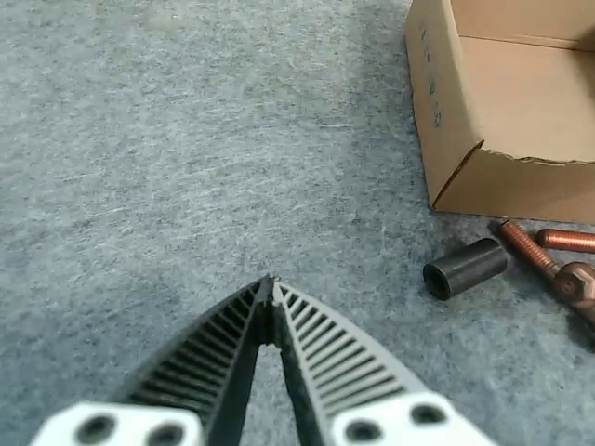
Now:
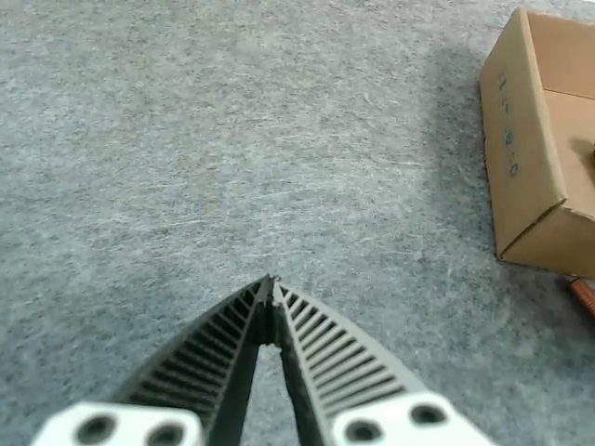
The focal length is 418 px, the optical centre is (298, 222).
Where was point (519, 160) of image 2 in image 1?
[441, 109]
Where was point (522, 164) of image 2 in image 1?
[444, 113]
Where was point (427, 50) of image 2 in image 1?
[350, 8]
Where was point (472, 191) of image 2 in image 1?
[403, 147]
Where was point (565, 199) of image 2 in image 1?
[482, 141]
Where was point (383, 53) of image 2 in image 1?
[306, 15]
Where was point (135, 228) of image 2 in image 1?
[55, 224]
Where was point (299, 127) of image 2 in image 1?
[223, 100]
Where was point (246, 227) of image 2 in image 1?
[174, 209]
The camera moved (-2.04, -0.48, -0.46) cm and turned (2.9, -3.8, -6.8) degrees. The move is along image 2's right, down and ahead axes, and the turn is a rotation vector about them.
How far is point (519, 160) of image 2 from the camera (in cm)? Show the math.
Same point in image 1: (441, 109)
Lens distortion: small
Corrected for the turn = (441, 109) rotated by (-2.9, 3.8, 6.8) degrees = (482, 148)
Parallax in x = 482 - 519 = -37 px
Pixels from centre = 482 - 298 = 184 px
Depth = (focal length * move right - pixels from centre * move ahead) / parallax = (418 * (-2.04) - 184 * (-0.46)) / (-37) = (-852.72 - (-84.64)) / (-37) = -768.08 / (-37) = 20.8 cm
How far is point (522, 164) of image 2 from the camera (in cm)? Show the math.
Same point in image 1: (444, 113)
Lens distortion: small
Corrected for the turn = (444, 113) rotated by (-2.9, 3.8, 6.8) degrees = (485, 153)
Parallax in x = 485 - 522 = -37 px
Pixels from centre = 485 - 298 = 187 px
Depth = (focal length * move right - pixels from centre * move ahead) / parallax = (418 * (-2.04) - 187 * (-0.46)) / (-37) = (-852.72 - (-86.02)) / (-37) = -766.7 / (-37) = 20.7 cm
